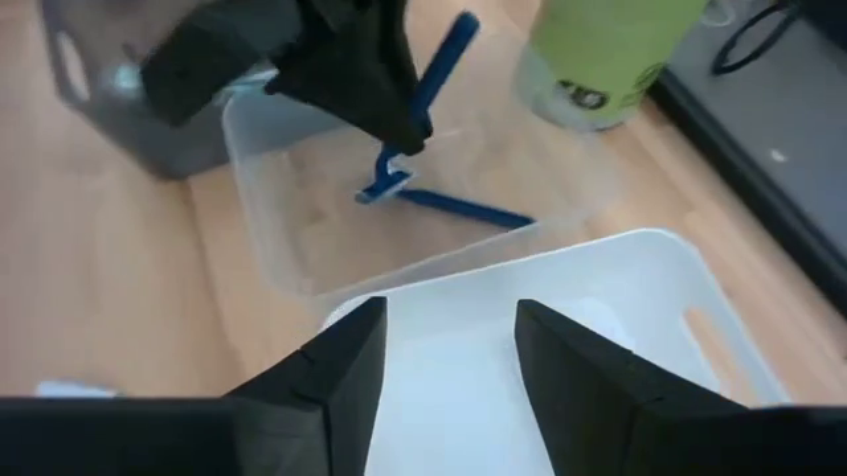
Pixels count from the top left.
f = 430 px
[request] Is the white tray seen at (635, 332) left or right of the gripper, and by how much? In inches, please. Round it.
[reply] Right 5 inches
[request] how much further does the gripper need to advance to be level with the white tray seen at (635, 332)
In inches, please. Round it.
[reply] Roughly 5 inches
